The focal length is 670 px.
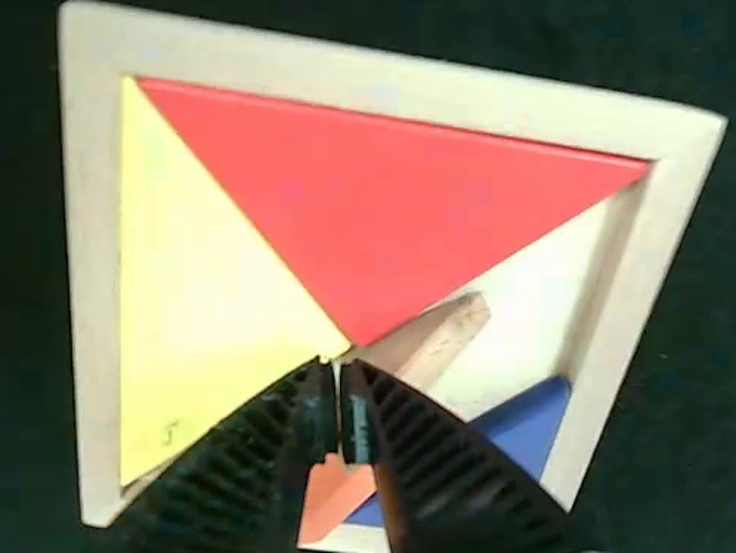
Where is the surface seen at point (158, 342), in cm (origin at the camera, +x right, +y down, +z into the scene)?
(-4.6, 1.5, 15.0)

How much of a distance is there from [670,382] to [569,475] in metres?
0.034

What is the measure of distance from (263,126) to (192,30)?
2.0cm

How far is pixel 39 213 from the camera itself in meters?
0.140

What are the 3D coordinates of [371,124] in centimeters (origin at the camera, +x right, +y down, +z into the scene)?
(0.1, -2.8, 12.7)

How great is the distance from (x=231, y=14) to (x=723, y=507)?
0.174 metres

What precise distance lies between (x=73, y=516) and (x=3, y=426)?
31mm

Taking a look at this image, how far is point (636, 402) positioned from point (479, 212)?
69 mm

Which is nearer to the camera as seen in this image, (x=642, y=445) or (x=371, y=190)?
(x=371, y=190)

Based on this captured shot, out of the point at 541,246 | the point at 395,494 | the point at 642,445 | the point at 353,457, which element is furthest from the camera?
the point at 642,445

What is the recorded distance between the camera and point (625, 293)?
14.4 centimetres

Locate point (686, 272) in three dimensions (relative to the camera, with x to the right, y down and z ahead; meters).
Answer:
(0.071, -0.001, 0.149)

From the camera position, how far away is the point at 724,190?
141mm

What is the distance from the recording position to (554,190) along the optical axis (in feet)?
0.435

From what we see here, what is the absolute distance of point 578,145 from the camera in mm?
129

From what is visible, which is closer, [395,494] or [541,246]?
[395,494]

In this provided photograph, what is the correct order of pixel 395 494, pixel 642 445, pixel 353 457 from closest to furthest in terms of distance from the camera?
pixel 395 494
pixel 353 457
pixel 642 445

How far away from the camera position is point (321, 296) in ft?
0.464

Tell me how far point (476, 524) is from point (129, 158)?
9.2 cm

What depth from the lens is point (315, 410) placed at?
0.382 feet

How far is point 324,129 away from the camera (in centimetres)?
12.7

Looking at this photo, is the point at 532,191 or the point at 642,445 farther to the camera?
the point at 642,445

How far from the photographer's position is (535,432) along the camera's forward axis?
158mm
